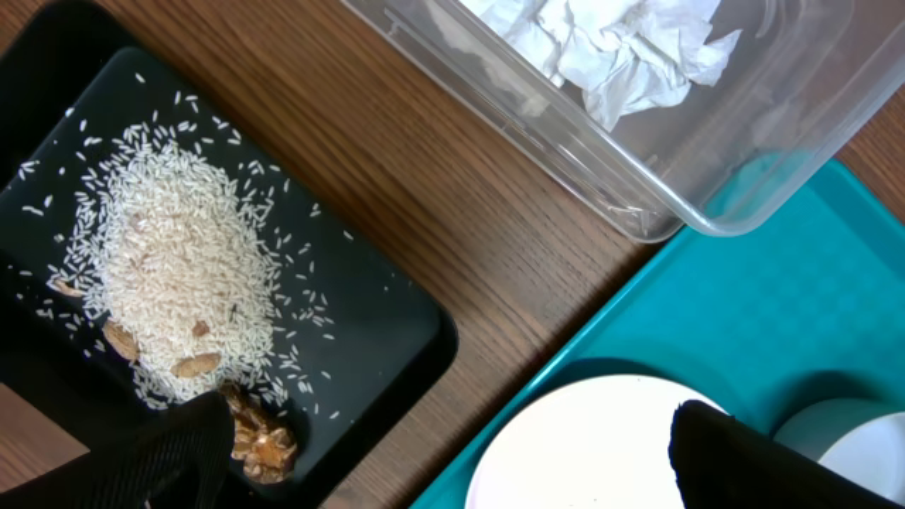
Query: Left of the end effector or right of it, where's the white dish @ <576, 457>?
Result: right
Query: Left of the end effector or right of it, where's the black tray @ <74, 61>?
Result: left
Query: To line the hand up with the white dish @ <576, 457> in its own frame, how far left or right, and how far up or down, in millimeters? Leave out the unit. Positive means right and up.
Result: 78, -172
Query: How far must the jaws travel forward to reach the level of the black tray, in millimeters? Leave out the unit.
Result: 201
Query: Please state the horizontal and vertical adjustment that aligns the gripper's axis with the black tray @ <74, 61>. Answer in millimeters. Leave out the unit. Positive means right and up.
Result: -210, 58
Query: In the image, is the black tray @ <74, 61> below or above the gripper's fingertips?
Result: above
